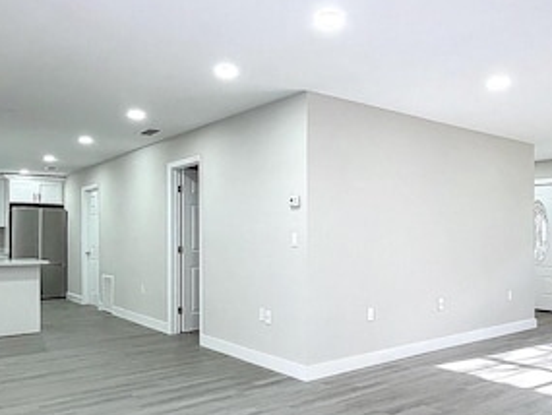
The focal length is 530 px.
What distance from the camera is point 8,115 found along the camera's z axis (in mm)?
5924

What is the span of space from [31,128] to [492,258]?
577 centimetres

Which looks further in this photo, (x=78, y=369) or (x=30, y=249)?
(x=30, y=249)

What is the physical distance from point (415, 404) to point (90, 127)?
188 inches

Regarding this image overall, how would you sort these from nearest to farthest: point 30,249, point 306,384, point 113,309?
point 306,384
point 113,309
point 30,249

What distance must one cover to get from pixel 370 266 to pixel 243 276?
132 cm

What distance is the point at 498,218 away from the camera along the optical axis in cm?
640

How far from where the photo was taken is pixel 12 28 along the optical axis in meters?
3.47

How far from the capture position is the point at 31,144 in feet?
25.2

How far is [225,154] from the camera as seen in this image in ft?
19.1

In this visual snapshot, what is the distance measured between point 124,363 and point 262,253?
71.1 inches

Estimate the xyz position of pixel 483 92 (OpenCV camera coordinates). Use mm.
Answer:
(1855, -1014, 4529)

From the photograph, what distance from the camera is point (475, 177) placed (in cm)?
614

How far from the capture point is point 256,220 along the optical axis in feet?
17.2

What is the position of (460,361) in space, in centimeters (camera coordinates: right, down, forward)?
(186, 155, 504)

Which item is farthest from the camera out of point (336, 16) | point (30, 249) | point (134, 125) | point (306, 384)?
point (30, 249)

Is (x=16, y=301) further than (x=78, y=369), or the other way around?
(x=16, y=301)

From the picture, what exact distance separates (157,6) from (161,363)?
3570 millimetres

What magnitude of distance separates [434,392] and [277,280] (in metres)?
1.71

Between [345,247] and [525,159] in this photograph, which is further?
[525,159]

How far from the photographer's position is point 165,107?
542cm

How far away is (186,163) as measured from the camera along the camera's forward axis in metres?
6.69

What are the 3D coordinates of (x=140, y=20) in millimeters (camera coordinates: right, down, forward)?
(-775, -1094, 3266)
